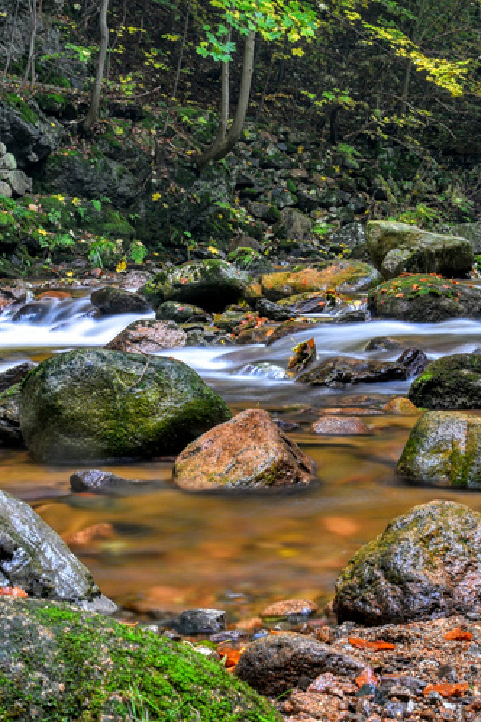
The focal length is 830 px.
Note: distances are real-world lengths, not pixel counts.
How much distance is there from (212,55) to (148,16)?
5470mm

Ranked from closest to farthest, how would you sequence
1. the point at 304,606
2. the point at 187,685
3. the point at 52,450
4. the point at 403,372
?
the point at 187,685, the point at 304,606, the point at 52,450, the point at 403,372

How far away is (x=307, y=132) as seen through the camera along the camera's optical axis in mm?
19963

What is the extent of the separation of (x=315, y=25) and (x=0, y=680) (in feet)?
46.9

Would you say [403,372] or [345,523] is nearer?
[345,523]

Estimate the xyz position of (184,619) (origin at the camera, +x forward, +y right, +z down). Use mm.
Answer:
(3478, -234, 1083)

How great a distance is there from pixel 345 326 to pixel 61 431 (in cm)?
590

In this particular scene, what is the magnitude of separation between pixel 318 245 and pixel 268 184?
2.09 metres

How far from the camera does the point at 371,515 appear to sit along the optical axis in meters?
4.78

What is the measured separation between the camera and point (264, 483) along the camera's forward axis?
5.33 meters

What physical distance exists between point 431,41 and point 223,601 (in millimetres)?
18705

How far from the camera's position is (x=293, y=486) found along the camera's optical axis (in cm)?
537

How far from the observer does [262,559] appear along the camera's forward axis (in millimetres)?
4259

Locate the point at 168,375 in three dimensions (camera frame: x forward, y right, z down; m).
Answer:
(6.02, -0.52, 0.10)

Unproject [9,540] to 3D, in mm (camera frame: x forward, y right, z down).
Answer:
(3235, -902, 700)

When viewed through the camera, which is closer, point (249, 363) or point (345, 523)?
point (345, 523)

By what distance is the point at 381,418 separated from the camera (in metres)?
7.01

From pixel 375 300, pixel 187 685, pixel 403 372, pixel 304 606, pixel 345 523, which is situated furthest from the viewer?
pixel 375 300

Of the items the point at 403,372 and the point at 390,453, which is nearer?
the point at 390,453

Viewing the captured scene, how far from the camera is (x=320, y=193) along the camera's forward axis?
61.6ft

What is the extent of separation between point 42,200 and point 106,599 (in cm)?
1196

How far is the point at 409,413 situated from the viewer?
7.16 m

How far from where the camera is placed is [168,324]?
35.2ft
